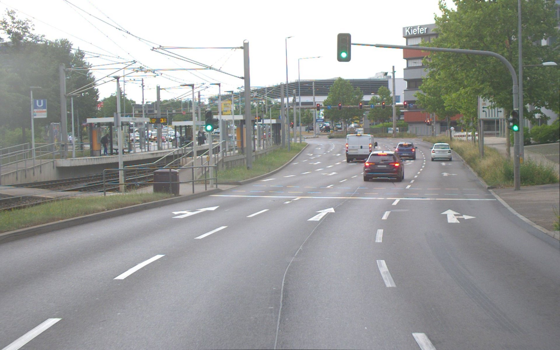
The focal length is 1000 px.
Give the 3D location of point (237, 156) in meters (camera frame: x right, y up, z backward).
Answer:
(-2.37, 0.87, -58.59)

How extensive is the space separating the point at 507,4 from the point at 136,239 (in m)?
32.2

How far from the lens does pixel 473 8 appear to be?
5000 cm

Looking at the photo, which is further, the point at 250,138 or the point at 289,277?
the point at 250,138

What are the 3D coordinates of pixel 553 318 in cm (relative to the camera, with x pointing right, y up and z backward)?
(269, -143, -979)

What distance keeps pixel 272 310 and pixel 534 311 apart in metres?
2.67

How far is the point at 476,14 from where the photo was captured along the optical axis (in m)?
46.3

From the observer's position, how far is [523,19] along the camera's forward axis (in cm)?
4565

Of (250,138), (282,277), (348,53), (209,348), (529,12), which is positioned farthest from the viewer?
(250,138)

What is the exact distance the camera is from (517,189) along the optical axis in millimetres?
38819

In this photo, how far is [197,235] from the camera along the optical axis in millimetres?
18897

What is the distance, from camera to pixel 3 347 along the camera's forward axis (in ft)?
26.1

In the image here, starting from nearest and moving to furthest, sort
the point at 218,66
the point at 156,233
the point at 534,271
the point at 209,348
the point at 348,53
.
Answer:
the point at 209,348
the point at 534,271
the point at 156,233
the point at 348,53
the point at 218,66

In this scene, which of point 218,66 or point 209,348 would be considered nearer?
point 209,348

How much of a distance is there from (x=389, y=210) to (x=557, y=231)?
311 inches

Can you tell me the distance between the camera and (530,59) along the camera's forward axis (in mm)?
45405

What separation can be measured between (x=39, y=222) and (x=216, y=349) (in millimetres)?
12218

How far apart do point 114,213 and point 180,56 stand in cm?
3427

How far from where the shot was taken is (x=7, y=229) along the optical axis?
1766 centimetres

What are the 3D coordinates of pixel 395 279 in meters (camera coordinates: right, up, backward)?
(1.48, -1.36, -12.61)

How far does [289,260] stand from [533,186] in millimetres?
26685

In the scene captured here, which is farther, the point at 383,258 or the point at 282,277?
the point at 383,258

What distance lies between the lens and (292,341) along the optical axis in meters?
8.37
